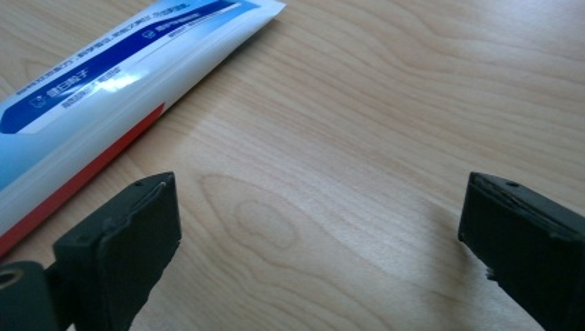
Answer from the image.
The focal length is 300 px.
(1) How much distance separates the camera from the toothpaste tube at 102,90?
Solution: 11.0 centimeters
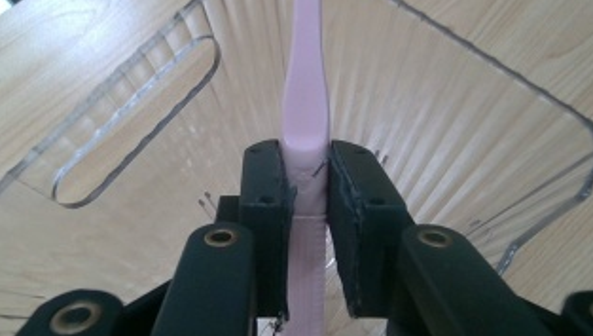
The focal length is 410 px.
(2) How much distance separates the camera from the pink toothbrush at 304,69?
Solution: 9.7 centimeters
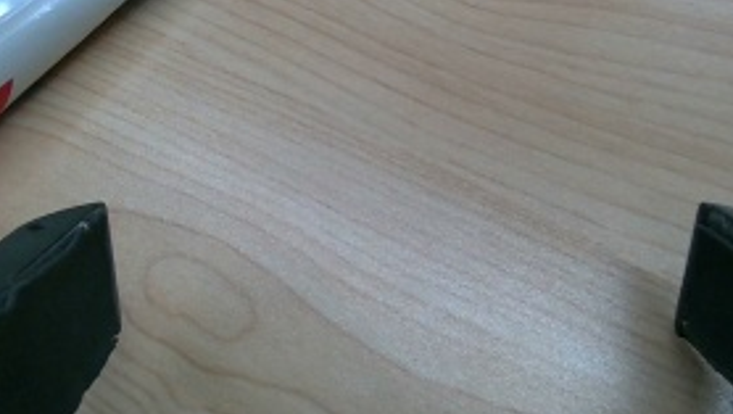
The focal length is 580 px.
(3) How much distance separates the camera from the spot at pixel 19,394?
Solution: 6.3 centimeters
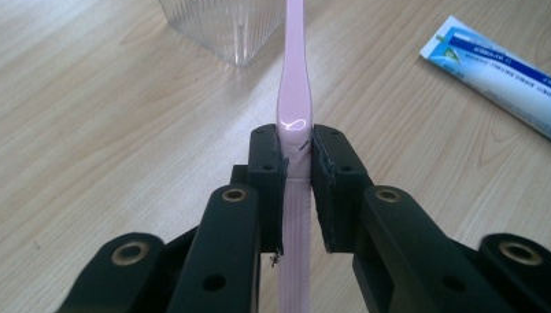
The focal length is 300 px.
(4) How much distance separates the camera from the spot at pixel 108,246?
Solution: 6.2 centimeters
